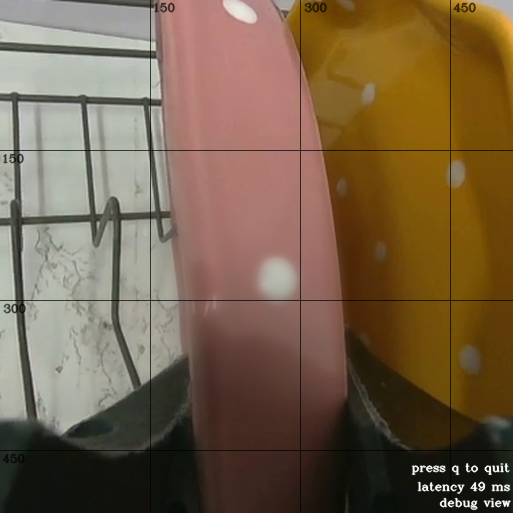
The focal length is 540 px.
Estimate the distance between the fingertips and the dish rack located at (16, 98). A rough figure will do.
Close to 201 millimetres.
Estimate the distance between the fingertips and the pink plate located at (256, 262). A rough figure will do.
My estimate: 67 millimetres.
